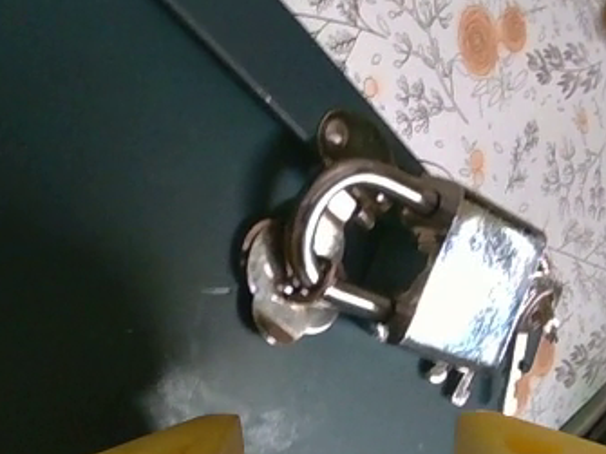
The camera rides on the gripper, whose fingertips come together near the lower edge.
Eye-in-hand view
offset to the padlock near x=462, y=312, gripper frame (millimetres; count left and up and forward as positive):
(-19, 0, 29)
